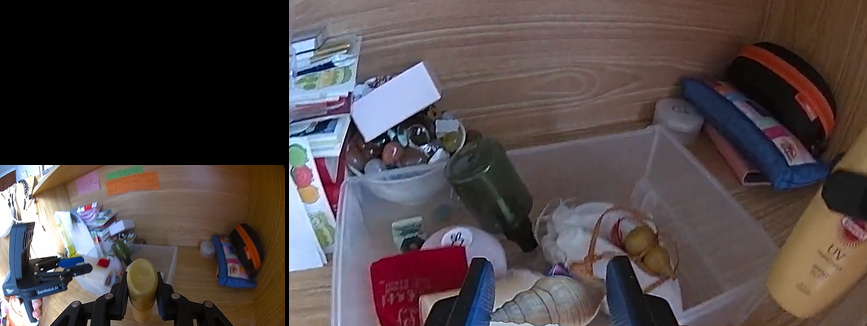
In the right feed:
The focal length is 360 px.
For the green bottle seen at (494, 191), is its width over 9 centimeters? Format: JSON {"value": false}
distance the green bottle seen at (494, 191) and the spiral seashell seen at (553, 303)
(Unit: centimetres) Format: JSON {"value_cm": 11.5}
